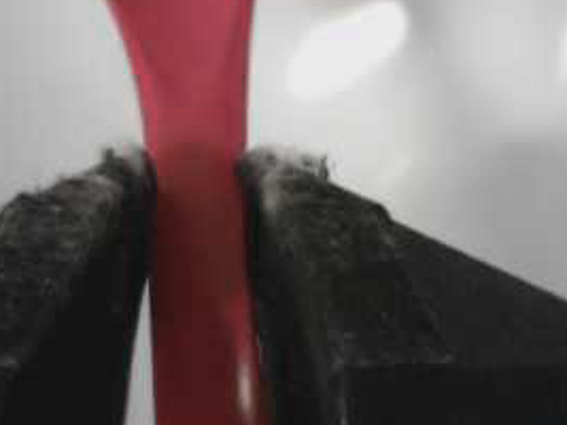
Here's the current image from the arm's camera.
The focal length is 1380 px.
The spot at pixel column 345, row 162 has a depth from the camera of 22.1cm.
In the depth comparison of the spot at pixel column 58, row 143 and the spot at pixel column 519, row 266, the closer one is the spot at pixel column 519, row 266.
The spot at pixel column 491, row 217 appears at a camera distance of 19.9cm.
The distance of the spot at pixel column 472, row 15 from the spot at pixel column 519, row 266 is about 4.1cm.
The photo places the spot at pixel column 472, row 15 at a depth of 20.9cm.
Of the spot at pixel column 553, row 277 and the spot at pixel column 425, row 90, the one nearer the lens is the spot at pixel column 553, row 277.
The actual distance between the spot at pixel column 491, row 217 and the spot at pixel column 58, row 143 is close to 7.4cm.
